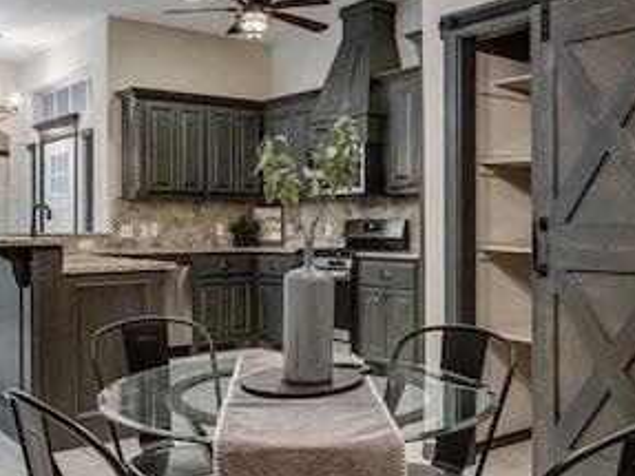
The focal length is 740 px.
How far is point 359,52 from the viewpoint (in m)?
6.28

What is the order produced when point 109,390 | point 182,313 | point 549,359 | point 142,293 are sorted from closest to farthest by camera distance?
1. point 109,390
2. point 549,359
3. point 142,293
4. point 182,313

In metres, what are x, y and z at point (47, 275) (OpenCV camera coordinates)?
(-1.49, 0.21, 3.89)

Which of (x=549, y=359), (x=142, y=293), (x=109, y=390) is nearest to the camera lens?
(x=109, y=390)

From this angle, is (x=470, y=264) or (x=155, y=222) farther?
(x=155, y=222)

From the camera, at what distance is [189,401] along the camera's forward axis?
1993 millimetres

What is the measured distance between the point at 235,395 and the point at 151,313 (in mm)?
2547

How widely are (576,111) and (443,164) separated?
755 mm

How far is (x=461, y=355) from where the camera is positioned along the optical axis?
2732 millimetres

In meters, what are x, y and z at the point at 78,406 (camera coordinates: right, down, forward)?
(-1.35, 0.94, 4.02)

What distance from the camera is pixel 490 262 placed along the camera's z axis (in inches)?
155

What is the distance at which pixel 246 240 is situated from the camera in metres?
7.34

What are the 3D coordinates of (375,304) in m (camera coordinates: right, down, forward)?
(0.41, 0.50, 5.68)

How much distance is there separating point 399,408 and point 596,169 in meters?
1.66

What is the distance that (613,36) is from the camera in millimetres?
3080

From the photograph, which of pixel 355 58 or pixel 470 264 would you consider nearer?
pixel 470 264

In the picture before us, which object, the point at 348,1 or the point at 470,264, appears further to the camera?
the point at 348,1

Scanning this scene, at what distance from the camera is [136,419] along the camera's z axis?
178 centimetres

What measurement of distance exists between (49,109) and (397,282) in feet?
15.4

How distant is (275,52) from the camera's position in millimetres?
7660

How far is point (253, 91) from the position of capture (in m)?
7.54

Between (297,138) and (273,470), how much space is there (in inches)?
220

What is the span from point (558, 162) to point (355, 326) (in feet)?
9.49
